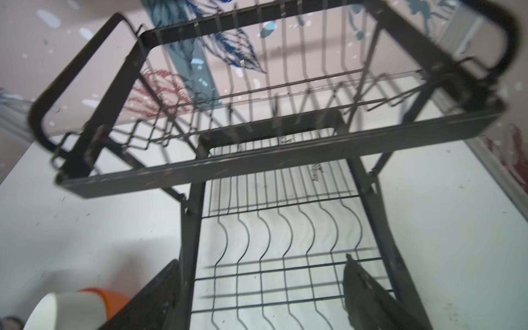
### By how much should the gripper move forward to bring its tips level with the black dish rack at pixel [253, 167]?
3.6 cm.

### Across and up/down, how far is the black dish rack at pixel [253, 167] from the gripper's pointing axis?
Left: 0.4 cm / up: 3.5 cm.

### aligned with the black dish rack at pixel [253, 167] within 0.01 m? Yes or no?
No.

